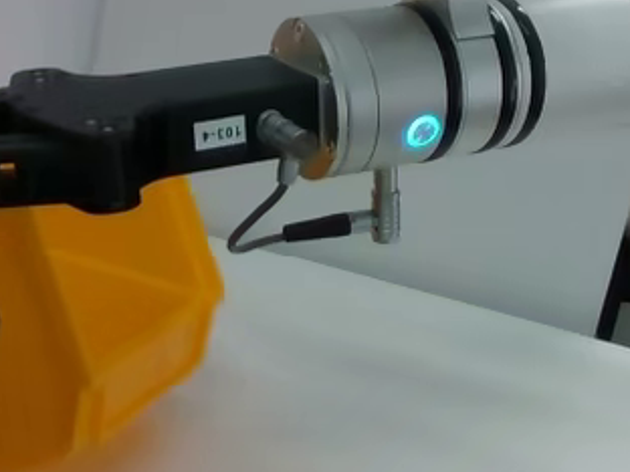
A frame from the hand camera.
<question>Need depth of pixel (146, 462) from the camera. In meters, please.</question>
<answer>It's roughly 0.533m from the lens.</answer>
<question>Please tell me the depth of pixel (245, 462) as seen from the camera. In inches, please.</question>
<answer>Approximately 21.7in.</answer>
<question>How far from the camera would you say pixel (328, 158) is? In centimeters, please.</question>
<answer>39.9cm.</answer>
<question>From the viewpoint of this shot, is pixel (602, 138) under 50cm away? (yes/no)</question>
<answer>no</answer>
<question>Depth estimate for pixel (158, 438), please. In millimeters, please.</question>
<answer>That's 557mm.</answer>
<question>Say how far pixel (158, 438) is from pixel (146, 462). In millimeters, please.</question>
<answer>Approximately 25mm.</answer>
